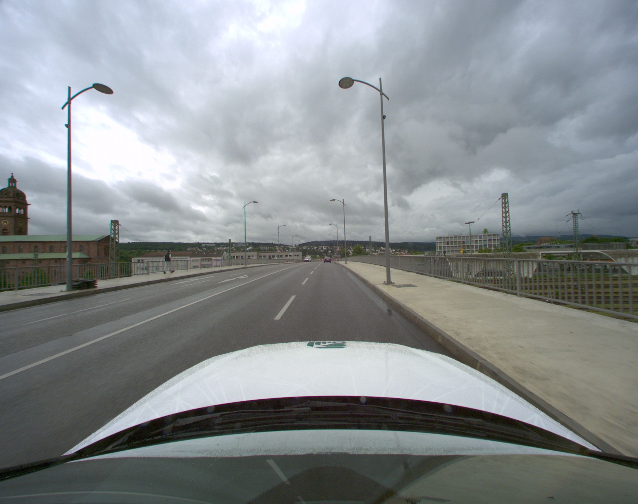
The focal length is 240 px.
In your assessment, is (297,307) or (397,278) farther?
(397,278)

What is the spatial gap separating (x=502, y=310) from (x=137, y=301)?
36.1ft

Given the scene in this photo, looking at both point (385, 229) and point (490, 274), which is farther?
point (385, 229)

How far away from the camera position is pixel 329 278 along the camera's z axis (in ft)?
46.4

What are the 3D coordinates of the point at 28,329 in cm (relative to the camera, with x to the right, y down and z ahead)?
(-680, 180, 550)

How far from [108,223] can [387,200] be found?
26.2 meters

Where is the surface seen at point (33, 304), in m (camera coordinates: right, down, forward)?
(-10.02, 1.84, 8.25)

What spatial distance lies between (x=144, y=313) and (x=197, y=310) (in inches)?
53.2

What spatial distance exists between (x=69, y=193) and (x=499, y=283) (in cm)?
1641

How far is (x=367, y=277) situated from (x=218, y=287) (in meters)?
7.51

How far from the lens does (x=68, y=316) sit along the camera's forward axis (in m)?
6.62

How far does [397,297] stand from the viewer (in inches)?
291

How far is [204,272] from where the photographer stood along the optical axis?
779 inches

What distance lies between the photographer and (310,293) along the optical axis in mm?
9281

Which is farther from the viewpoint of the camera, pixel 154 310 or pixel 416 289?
pixel 416 289

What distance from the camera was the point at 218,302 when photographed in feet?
25.8

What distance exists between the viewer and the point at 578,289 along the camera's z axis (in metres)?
4.71

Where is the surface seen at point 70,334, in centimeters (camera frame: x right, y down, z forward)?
(-530, 173, 499)

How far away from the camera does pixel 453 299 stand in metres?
6.71

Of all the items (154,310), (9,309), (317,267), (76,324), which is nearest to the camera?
(76,324)

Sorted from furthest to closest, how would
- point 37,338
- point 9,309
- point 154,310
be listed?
point 9,309, point 154,310, point 37,338

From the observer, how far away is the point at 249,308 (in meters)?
6.83

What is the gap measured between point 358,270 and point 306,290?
8.51 meters
